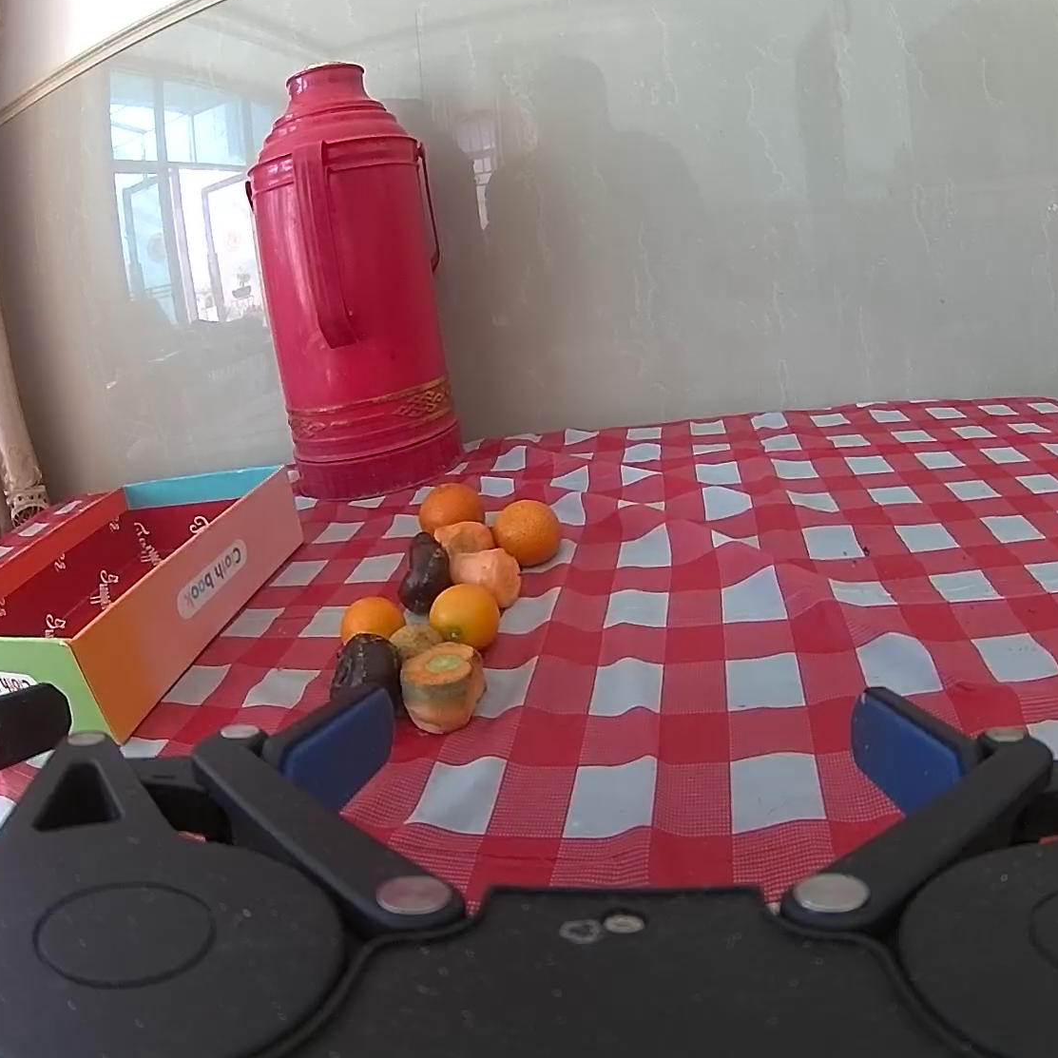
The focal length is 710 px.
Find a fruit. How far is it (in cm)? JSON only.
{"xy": [444, 603], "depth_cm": 31.0}
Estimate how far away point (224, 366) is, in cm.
66.3
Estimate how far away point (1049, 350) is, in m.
0.624
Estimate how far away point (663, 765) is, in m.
0.237
